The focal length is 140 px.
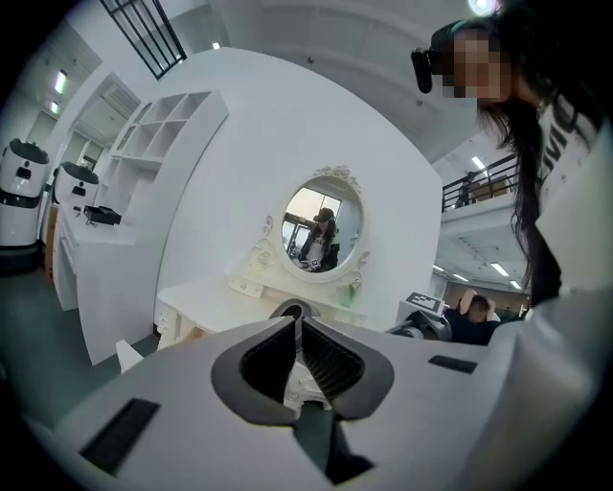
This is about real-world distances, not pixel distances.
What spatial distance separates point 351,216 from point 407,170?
58.9 cm

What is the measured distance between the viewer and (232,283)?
62.7 centimetres

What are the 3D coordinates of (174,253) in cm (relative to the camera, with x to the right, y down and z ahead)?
(-87.5, 5.3, 78.2)

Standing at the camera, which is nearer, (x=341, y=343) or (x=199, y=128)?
(x=341, y=343)

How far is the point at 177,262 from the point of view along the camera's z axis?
0.779m

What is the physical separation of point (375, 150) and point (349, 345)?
115.0 cm

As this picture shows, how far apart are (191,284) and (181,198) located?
0.691 m

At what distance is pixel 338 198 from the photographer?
2.692 ft

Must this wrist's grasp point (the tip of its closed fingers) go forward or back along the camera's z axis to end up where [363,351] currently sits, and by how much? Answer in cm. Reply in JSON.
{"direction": "back", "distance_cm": 5.6}

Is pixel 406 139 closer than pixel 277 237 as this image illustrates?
No

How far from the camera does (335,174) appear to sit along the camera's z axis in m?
0.775

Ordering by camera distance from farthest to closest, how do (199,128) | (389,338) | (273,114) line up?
1. (273,114)
2. (199,128)
3. (389,338)

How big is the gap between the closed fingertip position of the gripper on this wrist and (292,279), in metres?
0.657

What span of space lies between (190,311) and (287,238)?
0.556 meters

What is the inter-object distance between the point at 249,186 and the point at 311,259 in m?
0.566

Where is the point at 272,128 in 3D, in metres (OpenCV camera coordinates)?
(-0.221, -0.801, 0.821)

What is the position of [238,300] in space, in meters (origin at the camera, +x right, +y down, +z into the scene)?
(-0.275, 0.230, 0.555)

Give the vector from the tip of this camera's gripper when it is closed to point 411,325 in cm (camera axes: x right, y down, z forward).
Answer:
(13.1, 5.1, 3.9)

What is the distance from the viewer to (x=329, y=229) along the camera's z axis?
2.656 ft

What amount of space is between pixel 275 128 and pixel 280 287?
1.014 metres

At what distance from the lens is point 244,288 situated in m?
0.620

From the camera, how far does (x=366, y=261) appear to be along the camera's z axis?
0.787m

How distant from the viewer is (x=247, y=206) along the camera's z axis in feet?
2.604

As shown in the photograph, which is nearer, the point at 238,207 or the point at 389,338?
the point at 389,338

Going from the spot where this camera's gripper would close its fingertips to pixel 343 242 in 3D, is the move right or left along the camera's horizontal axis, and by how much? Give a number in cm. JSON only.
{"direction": "right", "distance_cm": 21.3}

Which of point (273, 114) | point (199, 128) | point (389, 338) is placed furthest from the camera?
point (273, 114)

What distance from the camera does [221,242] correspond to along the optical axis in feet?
2.582
